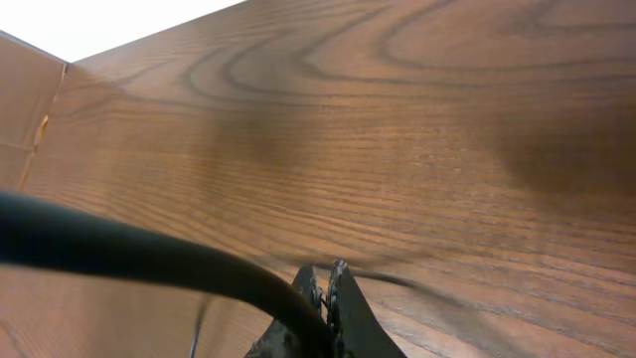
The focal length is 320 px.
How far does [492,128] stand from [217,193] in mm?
265

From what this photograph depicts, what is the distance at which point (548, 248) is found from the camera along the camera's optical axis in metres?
0.183

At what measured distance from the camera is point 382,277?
0.752 ft

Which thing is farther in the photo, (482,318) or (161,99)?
(161,99)

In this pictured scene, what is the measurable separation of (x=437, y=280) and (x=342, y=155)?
12.1 cm

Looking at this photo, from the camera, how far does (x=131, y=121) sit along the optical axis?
49.7cm

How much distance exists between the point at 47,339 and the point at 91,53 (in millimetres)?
547

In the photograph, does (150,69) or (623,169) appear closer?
(623,169)

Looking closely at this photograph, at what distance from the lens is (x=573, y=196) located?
18.3cm

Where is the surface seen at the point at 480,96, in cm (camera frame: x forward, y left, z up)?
(22.5, -11.6, 5.6)

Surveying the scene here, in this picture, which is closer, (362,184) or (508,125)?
(508,125)

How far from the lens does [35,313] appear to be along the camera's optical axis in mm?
510

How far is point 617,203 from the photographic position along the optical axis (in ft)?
0.564

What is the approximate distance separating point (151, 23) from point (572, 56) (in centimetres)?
55.5

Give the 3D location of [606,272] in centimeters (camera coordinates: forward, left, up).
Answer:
(16.7, -15.2, -5.0)

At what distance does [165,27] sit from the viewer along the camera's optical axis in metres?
0.514

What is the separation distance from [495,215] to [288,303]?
0.598 ft

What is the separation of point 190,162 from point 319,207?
197mm

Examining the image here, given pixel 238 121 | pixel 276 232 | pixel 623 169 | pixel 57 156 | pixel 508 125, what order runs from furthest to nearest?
pixel 57 156 → pixel 238 121 → pixel 276 232 → pixel 508 125 → pixel 623 169

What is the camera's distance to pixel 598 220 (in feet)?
0.571

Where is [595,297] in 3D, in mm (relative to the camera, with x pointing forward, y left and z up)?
(167, -147, -63)

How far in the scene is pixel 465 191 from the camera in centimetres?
21.4

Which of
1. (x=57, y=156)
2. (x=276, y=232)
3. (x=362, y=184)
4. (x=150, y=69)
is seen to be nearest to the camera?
(x=362, y=184)
